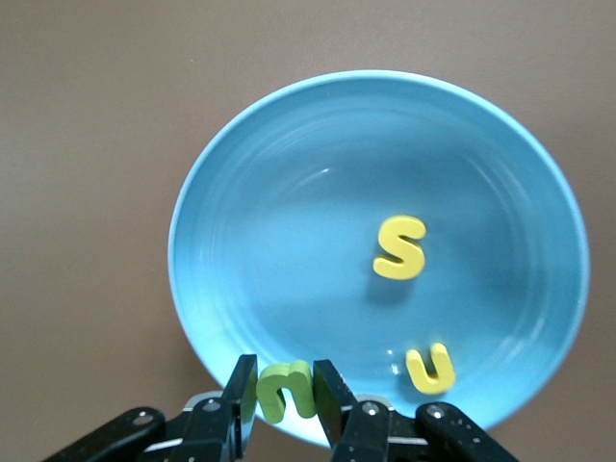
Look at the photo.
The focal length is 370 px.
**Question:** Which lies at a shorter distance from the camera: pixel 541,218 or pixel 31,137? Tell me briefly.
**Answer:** That's pixel 541,218.

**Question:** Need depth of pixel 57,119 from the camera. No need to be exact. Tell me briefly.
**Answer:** Depth: 205 millimeters.

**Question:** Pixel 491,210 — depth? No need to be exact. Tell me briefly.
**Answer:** 170 millimeters, roughly.

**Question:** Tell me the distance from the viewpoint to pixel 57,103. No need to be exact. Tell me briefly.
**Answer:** I'd say 202 millimeters.

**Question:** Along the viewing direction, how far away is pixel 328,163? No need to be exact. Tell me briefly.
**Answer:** It's 180 millimeters away.

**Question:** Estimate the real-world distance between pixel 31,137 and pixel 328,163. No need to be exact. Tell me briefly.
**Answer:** Looks like 173 millimeters.

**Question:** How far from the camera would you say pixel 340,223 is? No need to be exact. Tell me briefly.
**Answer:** That's 188 millimeters.

